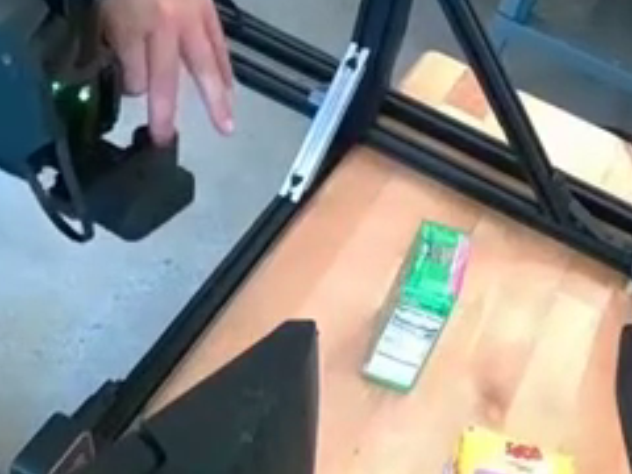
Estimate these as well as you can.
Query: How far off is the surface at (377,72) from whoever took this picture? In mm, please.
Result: 792
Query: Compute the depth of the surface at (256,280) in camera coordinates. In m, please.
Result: 0.73
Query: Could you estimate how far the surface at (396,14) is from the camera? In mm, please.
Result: 741
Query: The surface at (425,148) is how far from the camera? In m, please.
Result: 0.84
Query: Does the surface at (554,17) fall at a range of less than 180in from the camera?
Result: Yes.
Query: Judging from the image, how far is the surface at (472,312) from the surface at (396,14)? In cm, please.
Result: 27
